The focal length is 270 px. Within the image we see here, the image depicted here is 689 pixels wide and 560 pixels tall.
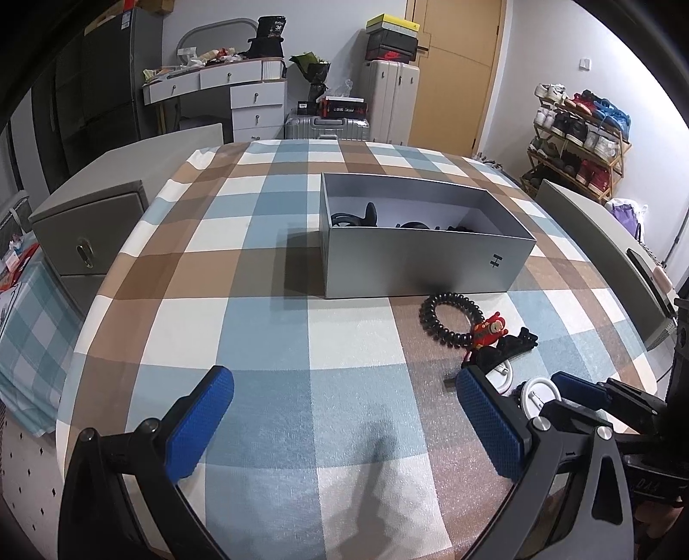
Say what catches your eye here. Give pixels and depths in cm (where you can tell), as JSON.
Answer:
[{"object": "red figure charm", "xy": [488, 334], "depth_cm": 16.9}, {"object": "spiral tie", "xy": [452, 318]}, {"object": "box", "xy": [413, 262], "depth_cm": 18.7}]

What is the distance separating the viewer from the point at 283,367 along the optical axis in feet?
0.53

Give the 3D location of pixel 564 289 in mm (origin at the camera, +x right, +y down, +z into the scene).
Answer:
(273, -7, 246)

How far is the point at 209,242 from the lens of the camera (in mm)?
242

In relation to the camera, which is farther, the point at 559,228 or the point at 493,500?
the point at 559,228

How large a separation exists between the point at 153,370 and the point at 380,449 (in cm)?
15.7

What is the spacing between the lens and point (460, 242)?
0.18 metres

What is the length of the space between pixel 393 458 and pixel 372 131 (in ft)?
5.71

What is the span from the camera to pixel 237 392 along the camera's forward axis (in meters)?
0.15

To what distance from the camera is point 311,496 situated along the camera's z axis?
10.9cm

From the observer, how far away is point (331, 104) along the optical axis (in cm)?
115.8

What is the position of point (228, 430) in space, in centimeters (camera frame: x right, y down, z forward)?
(-6.7, 7.8, 12.8)

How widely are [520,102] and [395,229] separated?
2.43m

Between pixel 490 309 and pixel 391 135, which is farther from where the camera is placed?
pixel 391 135

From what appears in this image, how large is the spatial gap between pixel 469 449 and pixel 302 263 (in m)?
0.20

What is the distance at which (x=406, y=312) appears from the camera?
0.20 m

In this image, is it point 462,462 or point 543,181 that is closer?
point 462,462

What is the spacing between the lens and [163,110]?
1229mm
